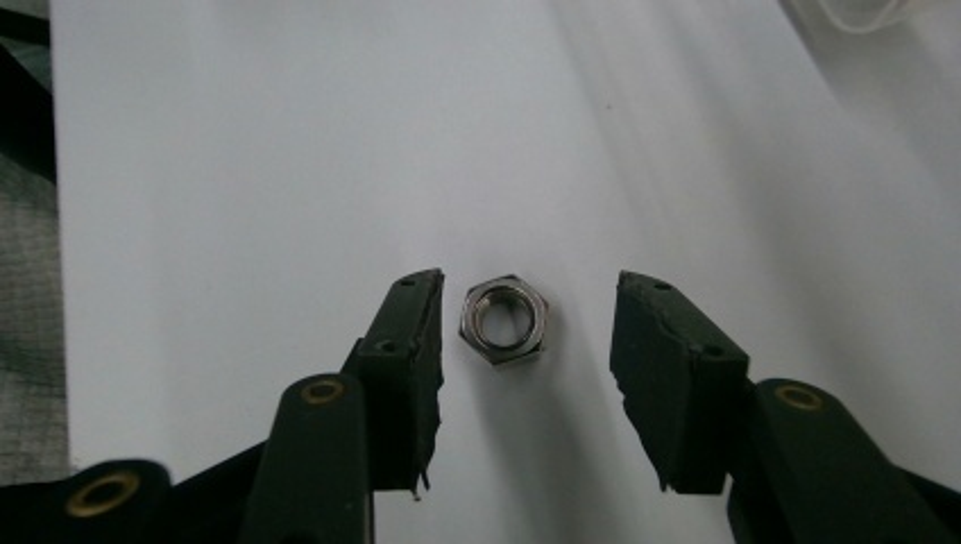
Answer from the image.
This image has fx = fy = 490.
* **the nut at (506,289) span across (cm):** 2.2
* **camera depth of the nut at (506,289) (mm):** 124
